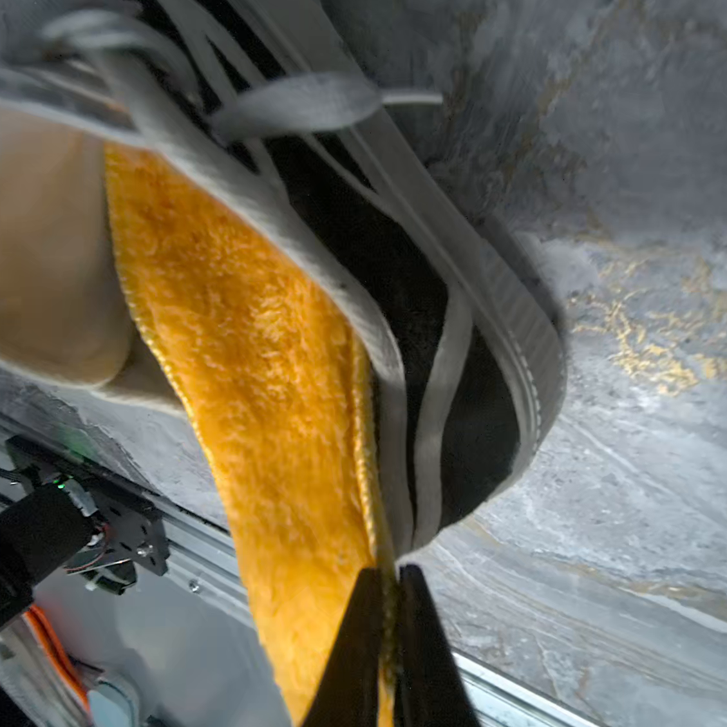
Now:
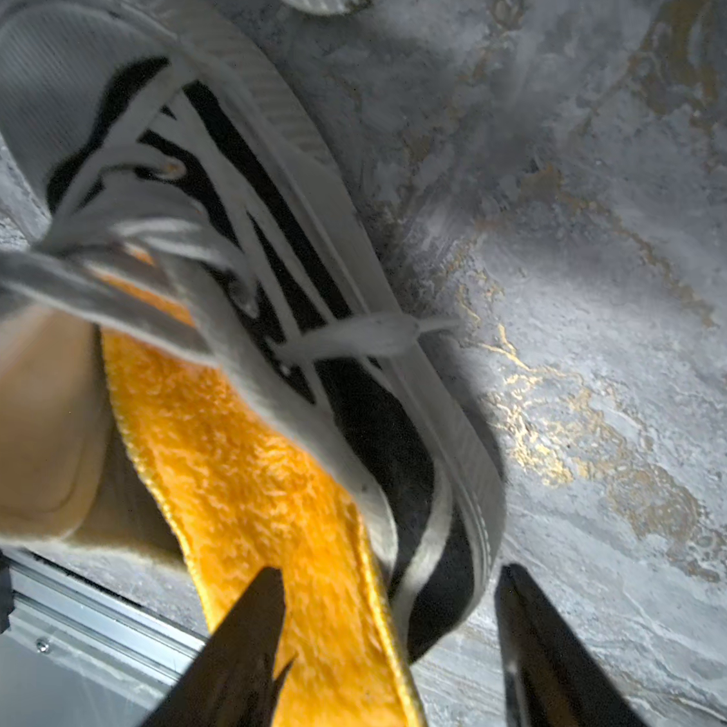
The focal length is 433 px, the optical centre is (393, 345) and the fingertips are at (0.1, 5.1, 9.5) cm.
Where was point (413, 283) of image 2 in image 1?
[481, 179]
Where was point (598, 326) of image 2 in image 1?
[714, 181]
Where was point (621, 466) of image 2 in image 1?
out of view
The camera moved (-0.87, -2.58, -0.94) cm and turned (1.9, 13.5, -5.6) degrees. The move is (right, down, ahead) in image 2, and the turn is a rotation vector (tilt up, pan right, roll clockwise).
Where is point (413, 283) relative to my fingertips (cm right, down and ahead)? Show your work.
Same point in image 1: (481, 179)
Lens distortion: small
Corrected for the turn = (481, 179) rotated by (-1.9, -13.5, 5.6) degrees = (392, 203)
Disparity in y = 203 - 283 = -80 px
Pixels from centre = 203 - 345 = -142 px
Depth = (focal length × move down - pixels from centre × move ahead) / disparity = (433 × (-2.58) - (-142) × (-0.94)) / (-80) = (-1117.14 - 133.48) / (-80) = -1250.62 / (-80) = 15.6 cm
Right of the camera = (x - centre x) × depth / focal length = (413 - 393) × 15.6 / 433 = 0.7 cm
Down from the camera = (y - centre y) × depth / focal length = (283 - 345) × 15.6 / 433 = -2.2 cm
Offset = (right, down, depth) - fingertips = (0.7, -2.2, 15.6) - (0.1, 5.1, 9.5) = (0.6, -7.3, 6.1) cm
Between the fingers? no
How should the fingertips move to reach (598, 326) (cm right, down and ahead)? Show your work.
Same point in image 1: (714, 181)
Lens distortion: small, but non-square pixels can throw off triangulation
Depth ≈ 15.5 cm
Right of the camera = (x - centre x) × depth / focal length = (598 - 393) × 15.5 / 433 = 7.3 cm
Down from the camera = (y - centre y) × depth / focal length = (326 - 345) × 15.5 / 433 = -0.7 cm
Offset = (right, down, depth) - fingertips = (7.3, -0.7, 15.5) - (0.1, 5.1, 9.5) = (7.2, -5.8, 6.0) cm
Between the fingers? no
